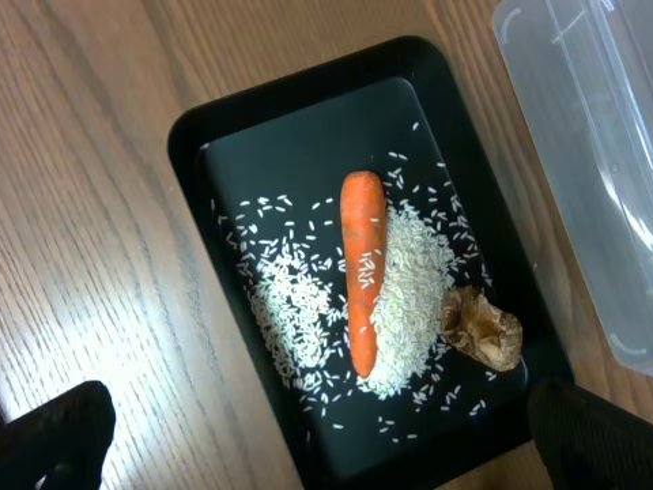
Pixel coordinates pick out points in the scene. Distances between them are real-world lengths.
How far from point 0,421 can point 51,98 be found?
0.21 metres

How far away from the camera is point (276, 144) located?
1.001ft

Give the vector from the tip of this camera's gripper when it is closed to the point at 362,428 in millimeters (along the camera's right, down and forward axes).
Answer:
(26, 93, 209)

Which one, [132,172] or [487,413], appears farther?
[487,413]

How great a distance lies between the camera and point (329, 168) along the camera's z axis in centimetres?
31.0

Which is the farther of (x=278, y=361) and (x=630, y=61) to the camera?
(x=630, y=61)

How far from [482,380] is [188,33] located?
32.1 centimetres

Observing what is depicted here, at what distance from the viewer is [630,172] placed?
253mm

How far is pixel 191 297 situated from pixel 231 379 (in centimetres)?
6.2

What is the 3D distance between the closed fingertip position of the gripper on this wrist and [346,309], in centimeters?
21.1

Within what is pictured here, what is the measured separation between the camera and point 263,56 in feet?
1.02

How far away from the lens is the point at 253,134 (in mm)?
303

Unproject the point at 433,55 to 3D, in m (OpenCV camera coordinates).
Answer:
(0.069, -0.124, 0.287)

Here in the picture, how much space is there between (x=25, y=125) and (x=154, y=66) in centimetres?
9.3

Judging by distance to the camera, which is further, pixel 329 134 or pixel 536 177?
pixel 536 177

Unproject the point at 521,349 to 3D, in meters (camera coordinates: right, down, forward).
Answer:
(0.141, 0.075, 0.320)

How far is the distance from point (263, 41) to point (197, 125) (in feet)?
0.28

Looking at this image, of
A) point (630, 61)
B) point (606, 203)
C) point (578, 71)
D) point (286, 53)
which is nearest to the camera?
point (578, 71)

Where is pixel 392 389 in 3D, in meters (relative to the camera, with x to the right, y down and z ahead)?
(0.046, 0.101, 0.308)

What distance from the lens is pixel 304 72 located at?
0.925 feet

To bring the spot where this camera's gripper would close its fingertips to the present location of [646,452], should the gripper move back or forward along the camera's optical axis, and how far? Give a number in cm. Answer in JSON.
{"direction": "back", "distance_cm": 3.2}

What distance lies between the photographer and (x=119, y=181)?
11.56 inches

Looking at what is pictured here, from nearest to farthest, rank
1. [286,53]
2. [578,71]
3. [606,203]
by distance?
[578,71] < [606,203] < [286,53]

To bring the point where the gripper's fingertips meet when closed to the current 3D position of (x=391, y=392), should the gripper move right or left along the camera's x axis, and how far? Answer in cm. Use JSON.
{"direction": "right", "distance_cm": 4.7}

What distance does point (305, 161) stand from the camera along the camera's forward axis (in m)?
0.31

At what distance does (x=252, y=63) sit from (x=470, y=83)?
161mm

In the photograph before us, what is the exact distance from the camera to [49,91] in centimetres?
29.1
